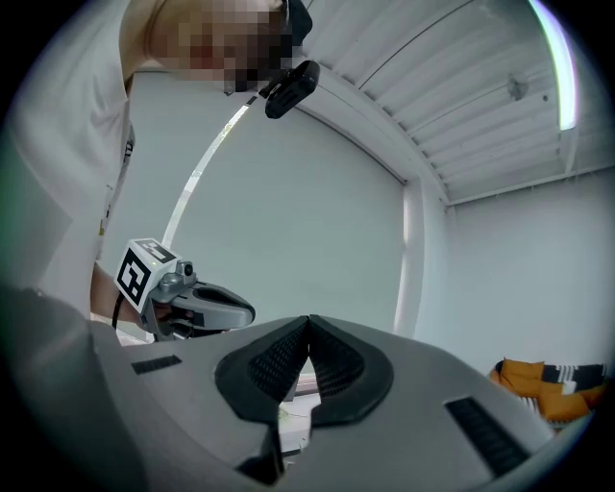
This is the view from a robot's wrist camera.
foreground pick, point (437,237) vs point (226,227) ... Point (226,227)
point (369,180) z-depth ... 126 cm
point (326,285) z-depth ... 91 cm
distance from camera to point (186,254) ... 60 cm
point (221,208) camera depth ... 69 cm
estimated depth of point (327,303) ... 90 cm
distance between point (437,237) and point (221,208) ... 222 cm
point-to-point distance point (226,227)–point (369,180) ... 128 cm
